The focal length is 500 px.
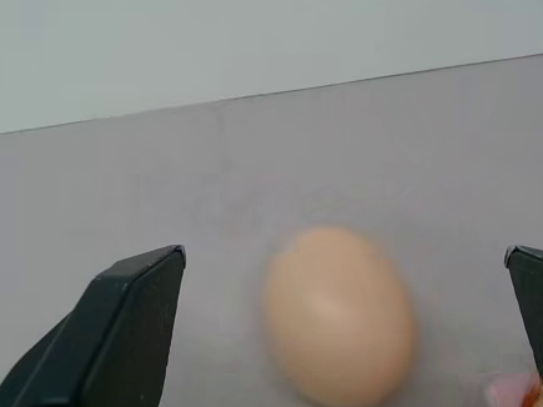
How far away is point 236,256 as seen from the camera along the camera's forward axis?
16.0 cm

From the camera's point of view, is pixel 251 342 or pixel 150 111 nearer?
pixel 251 342

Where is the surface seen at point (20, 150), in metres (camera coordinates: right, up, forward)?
(-0.095, 0.020, 0.194)

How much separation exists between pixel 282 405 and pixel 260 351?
0.054 ft

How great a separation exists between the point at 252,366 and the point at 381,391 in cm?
3.6

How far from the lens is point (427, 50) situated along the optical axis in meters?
0.238

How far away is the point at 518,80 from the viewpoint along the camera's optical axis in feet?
0.735

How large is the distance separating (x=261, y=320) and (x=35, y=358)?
85 mm

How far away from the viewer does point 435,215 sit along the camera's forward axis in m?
0.171

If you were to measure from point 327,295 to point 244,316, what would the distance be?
2.6 centimetres

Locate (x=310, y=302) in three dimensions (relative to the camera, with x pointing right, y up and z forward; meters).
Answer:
(0.012, -0.030, 0.146)

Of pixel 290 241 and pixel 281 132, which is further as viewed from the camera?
pixel 281 132

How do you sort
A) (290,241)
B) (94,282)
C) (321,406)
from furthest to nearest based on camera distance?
(290,241) → (321,406) → (94,282)

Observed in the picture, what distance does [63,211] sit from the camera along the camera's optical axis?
0.174 metres

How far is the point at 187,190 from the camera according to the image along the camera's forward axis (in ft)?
0.593

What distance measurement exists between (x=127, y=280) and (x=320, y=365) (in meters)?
0.074

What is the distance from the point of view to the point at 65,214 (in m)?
0.174

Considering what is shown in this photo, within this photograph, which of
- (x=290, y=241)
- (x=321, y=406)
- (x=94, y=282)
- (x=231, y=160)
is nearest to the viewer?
(x=94, y=282)

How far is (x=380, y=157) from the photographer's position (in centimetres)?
19.2

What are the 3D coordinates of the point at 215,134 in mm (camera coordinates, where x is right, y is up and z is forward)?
(-22, 27, 200)

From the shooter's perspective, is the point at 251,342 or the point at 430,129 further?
the point at 430,129

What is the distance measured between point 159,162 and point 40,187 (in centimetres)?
4.2

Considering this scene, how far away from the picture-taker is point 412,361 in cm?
13.5
